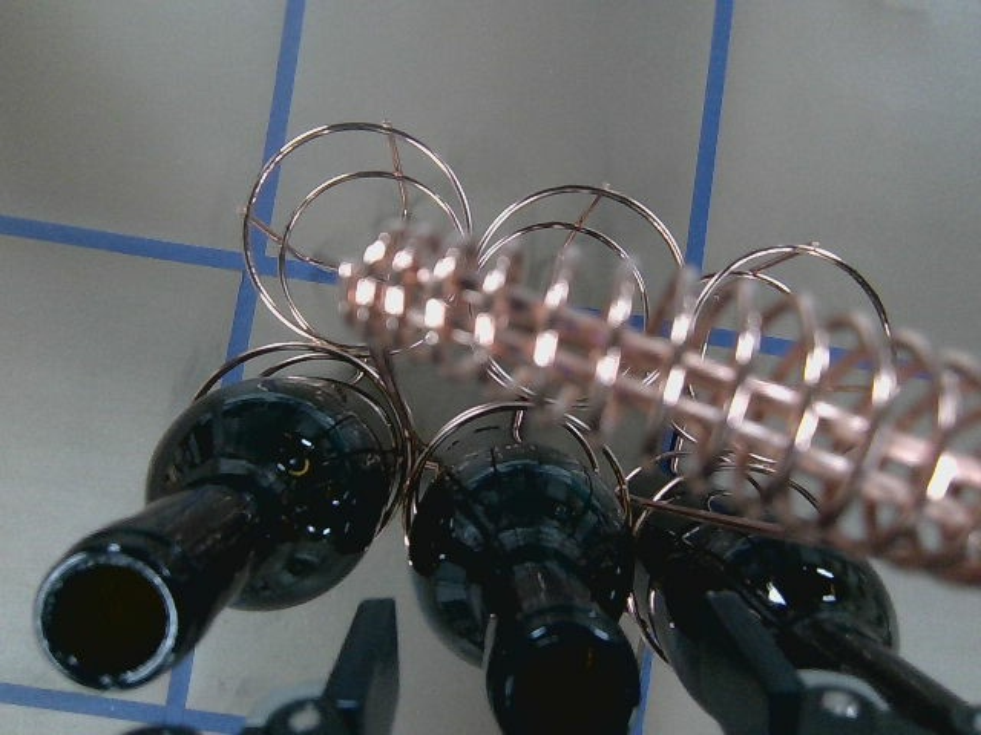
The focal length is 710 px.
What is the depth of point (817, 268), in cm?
39.0
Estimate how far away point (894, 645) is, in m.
0.21
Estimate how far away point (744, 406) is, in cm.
22.2
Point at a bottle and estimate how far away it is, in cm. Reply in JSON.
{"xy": [270, 475], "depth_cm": 18.9}
